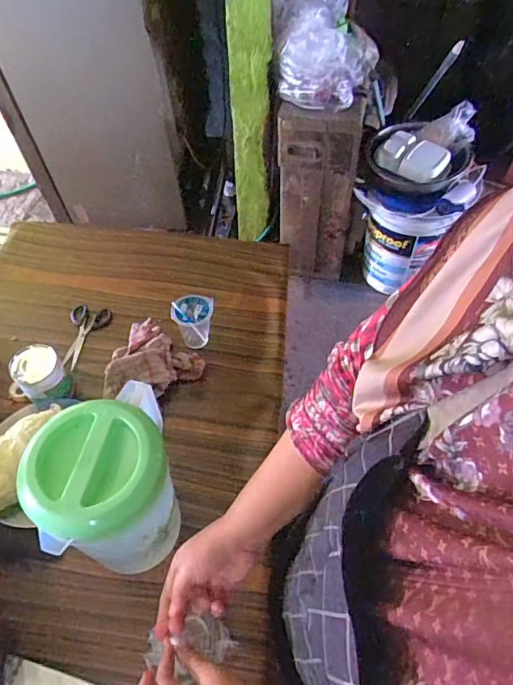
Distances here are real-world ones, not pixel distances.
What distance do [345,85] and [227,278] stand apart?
2.423 feet

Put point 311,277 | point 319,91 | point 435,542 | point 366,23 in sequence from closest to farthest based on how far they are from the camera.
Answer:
point 435,542, point 366,23, point 319,91, point 311,277

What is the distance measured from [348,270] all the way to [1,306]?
1182 millimetres

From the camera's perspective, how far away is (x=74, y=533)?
488 millimetres

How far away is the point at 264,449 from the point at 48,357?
1.254ft

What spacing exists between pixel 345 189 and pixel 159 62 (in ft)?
2.439

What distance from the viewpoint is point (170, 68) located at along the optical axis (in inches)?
64.50

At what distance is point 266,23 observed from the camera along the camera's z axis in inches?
45.25

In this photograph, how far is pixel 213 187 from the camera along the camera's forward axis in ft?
7.355

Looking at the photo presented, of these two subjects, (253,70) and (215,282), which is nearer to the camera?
(215,282)

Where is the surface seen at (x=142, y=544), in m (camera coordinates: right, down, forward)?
(-0.137, 0.242, 0.578)

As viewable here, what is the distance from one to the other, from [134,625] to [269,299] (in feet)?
2.000

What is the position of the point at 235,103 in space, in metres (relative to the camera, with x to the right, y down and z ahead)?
(-0.058, -0.671, 1.355)

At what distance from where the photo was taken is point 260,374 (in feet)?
2.867

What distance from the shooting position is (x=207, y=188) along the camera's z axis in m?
2.241

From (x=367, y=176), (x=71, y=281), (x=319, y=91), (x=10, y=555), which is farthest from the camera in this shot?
(x=367, y=176)

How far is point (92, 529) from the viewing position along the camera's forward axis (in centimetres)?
49.3

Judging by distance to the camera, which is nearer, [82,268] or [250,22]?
[82,268]

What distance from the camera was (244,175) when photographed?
5.341 feet

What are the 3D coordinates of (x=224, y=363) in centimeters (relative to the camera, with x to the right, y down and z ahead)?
(-5.9, 3.9, 88.8)

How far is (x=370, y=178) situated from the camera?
1.486 m

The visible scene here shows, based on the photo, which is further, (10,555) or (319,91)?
(319,91)

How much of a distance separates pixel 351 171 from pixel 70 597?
1326 millimetres
